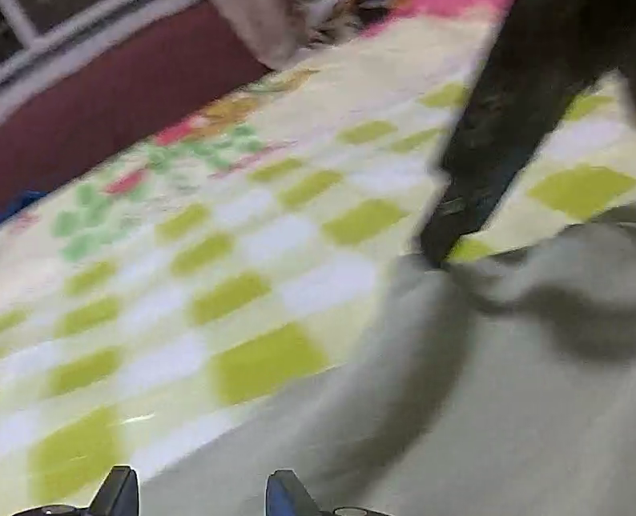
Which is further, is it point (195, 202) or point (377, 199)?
point (195, 202)

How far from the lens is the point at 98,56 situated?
2162 millimetres

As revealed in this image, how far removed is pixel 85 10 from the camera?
2.290 metres

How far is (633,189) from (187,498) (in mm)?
300

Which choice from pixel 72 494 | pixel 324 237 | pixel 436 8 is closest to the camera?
pixel 72 494

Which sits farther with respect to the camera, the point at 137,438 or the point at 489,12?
the point at 489,12

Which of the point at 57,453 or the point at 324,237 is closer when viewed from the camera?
the point at 57,453

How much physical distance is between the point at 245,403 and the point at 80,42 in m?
2.342

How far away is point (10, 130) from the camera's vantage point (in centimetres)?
207.6

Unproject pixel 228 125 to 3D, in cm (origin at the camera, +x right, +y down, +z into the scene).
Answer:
(-14.7, -23.0, 101.0)

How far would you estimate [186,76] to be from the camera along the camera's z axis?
7.224 ft

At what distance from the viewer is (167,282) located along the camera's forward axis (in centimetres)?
49.6

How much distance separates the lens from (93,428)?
0.308m

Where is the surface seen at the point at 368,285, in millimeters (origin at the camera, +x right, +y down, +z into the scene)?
(30, 15, 349)

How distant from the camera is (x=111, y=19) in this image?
87.98 inches

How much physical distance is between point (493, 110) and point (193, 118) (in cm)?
119.1

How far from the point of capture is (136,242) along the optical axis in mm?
634

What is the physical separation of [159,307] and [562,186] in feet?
1.018

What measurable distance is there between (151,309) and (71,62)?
210.9cm

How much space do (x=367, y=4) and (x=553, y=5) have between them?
2052 mm

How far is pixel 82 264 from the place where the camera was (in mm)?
652

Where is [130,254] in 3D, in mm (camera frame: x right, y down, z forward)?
(-196, -6, 612)

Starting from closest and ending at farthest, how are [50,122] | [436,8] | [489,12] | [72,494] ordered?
1. [72,494]
2. [489,12]
3. [436,8]
4. [50,122]
